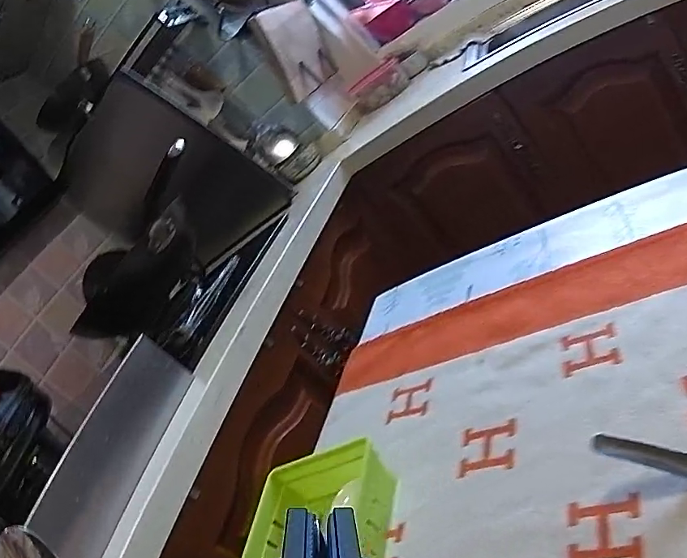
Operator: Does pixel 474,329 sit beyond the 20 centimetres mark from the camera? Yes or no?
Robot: yes
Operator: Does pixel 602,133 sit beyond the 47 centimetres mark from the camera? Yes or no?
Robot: yes
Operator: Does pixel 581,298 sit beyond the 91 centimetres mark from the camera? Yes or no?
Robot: no
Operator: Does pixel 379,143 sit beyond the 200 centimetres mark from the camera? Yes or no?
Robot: no
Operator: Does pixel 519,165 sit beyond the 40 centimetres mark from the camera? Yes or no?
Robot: yes
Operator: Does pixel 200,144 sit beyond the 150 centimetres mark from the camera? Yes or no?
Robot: no
